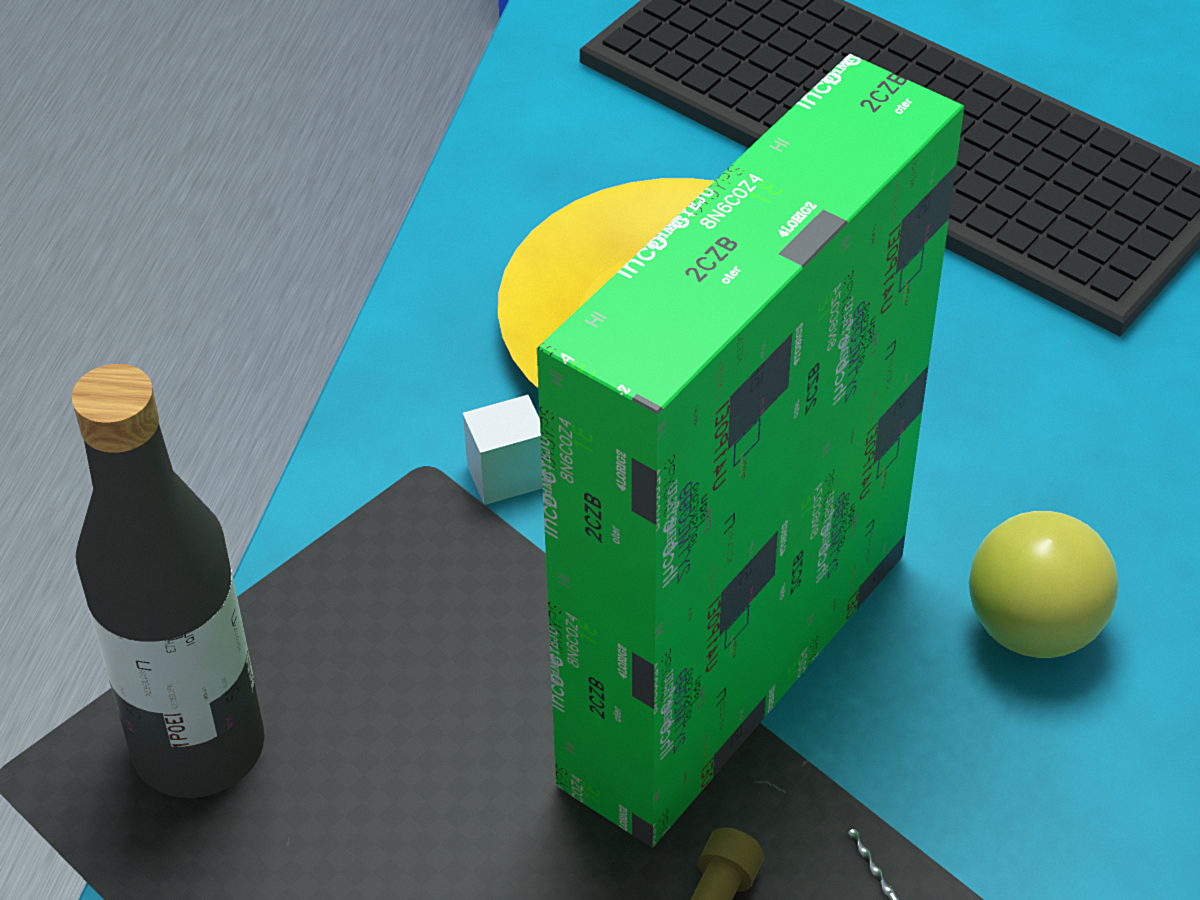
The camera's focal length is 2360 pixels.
- The block at (504,449) and the bottle at (162,598): distance?
A. 23.6 cm
B. 2.6 cm
C. 11.3 cm
D. 5.4 cm
- A. 23.6 cm
- Please identify which of the block at (504,449) and the bottle at (162,598) is nearest the camera.
A. the bottle
B. the block
- A. the bottle
- Find the distance between the surface at (721,615) and the camera.
A. 95.5 cm
B. 135.0 cm
- A. 95.5 cm
